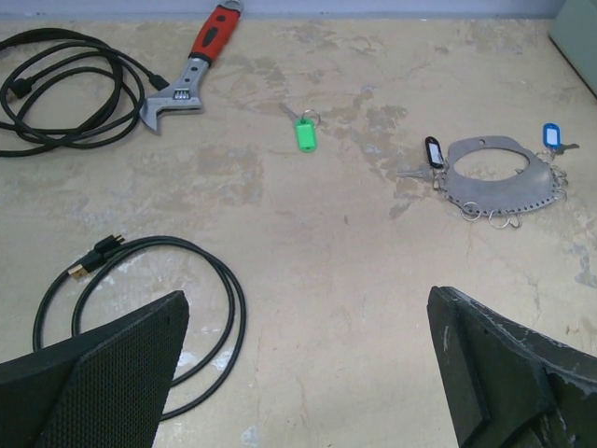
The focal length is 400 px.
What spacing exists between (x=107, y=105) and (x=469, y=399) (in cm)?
48.0

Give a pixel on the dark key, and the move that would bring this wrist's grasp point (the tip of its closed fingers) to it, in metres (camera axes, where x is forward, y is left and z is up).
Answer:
(434, 152), offset (0.353, -0.168, 0.117)

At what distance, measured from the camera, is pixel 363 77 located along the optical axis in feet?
1.818

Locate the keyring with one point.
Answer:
[504,193]

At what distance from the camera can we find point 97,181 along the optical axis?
44.1cm

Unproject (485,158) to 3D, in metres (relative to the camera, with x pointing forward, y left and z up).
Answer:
(0.512, -0.249, 0.088)

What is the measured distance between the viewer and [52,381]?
7.4 centimetres

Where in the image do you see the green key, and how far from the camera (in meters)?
[307, 137], 0.489 meters

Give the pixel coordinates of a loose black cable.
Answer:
(232, 280)

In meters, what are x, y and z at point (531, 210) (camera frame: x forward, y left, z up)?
(0.482, -0.296, 0.017)

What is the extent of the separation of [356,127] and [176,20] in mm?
291

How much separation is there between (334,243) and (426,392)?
0.176 metres

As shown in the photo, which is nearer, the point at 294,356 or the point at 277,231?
the point at 294,356

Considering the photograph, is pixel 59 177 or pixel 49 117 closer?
pixel 59 177

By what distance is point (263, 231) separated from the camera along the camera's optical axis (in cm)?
43.4

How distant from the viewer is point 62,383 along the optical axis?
7.7cm

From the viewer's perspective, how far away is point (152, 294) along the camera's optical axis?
394 millimetres

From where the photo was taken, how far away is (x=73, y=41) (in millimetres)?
501

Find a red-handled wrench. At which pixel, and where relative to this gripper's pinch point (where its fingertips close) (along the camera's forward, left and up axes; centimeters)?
[195, 70], offset (36.3, 13.3, 21.6)

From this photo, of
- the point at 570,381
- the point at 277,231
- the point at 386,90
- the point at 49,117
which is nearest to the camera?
the point at 570,381

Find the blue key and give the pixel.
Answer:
(549,137)

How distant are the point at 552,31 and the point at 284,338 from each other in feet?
2.172

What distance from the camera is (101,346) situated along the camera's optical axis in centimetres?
9.1
